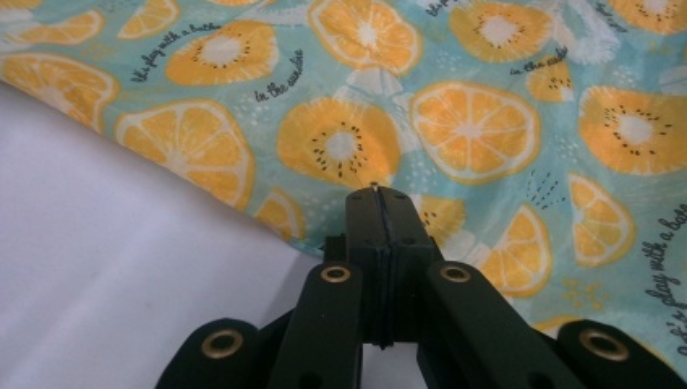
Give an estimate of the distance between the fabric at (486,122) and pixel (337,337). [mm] 115 millimeters
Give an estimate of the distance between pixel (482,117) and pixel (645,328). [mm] 86 millimeters
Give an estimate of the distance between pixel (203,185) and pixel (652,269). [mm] 146 millimeters
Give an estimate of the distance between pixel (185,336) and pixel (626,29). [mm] 230 millimeters
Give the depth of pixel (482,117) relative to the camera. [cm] 14.1 centimeters
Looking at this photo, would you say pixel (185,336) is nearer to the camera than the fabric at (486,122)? yes
